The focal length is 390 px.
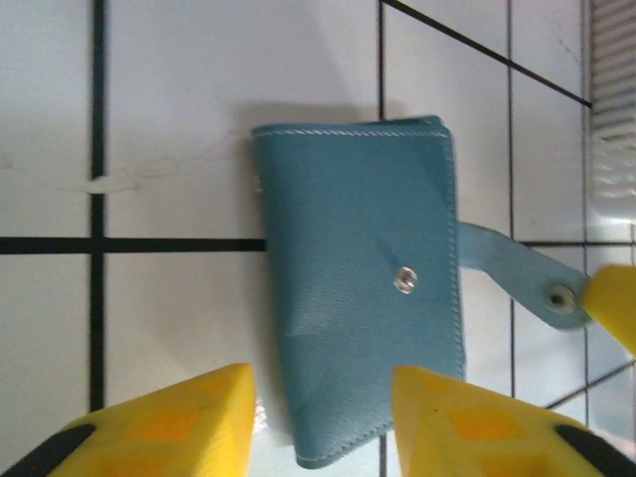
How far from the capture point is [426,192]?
136 mm

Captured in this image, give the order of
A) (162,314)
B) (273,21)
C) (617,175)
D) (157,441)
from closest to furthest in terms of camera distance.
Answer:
1. (157,441)
2. (162,314)
3. (273,21)
4. (617,175)

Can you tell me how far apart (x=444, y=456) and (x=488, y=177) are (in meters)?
0.17

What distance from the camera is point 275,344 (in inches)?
5.00

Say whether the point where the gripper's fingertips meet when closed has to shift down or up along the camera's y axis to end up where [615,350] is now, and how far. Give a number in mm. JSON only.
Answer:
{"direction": "down", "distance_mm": 51}

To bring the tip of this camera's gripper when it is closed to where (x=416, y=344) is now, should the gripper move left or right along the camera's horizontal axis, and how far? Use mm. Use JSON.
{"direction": "right", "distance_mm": 33}

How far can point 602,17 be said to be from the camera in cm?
27.4

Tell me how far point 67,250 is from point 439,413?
9.0 centimetres

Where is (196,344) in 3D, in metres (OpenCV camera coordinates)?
(-0.034, 0.030, 0.112)

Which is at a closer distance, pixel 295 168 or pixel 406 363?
pixel 295 168

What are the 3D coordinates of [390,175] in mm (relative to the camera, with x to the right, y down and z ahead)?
(24, -21, 129)

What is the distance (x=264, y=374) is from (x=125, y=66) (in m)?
0.10

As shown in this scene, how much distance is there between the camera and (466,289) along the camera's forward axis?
0.618 feet

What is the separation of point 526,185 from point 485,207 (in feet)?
0.15

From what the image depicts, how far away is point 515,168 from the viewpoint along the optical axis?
8.52 inches

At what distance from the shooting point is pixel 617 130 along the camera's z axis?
0.861 feet

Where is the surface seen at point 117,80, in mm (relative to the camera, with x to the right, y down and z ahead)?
(-51, -41, 100)

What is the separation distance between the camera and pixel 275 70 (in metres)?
0.13

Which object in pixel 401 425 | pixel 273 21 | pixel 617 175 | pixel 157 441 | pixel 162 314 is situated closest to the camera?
pixel 157 441

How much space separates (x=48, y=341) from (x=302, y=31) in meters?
0.12

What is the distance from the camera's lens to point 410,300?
0.13 meters

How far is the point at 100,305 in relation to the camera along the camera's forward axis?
0.10 metres

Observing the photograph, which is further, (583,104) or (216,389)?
(583,104)

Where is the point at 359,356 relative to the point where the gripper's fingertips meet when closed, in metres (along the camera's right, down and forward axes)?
(0.012, 0.002, 0.031)

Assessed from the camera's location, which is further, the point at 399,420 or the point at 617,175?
the point at 617,175

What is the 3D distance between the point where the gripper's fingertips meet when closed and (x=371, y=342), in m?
0.04

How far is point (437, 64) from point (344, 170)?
9.4 centimetres
